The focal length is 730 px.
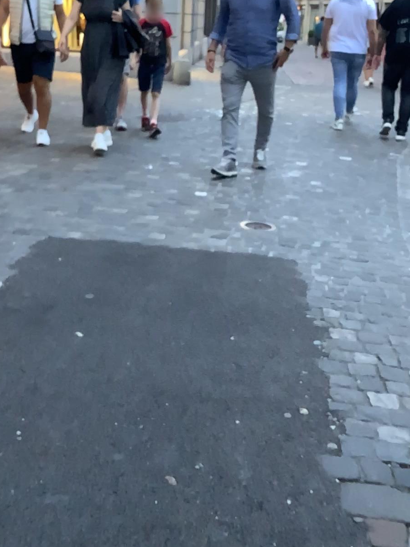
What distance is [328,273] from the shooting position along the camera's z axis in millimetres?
3527

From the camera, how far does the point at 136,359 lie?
2.56m

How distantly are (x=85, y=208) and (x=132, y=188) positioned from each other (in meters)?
0.59

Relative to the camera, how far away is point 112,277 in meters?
3.29

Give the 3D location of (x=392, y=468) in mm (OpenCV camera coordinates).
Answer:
(514, 531, 2066)

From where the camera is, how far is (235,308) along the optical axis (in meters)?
3.05

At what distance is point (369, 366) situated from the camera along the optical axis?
2.64 metres

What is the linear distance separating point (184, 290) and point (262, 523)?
4.87ft

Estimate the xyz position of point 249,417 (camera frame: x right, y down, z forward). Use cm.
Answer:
(13, 43, 225)

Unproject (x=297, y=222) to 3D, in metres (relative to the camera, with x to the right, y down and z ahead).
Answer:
(0.54, -0.30, 4.30)

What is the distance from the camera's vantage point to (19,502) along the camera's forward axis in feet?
5.93

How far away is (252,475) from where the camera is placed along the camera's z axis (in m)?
1.99

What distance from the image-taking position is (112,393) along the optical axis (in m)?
2.32

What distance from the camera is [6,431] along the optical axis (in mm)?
2092
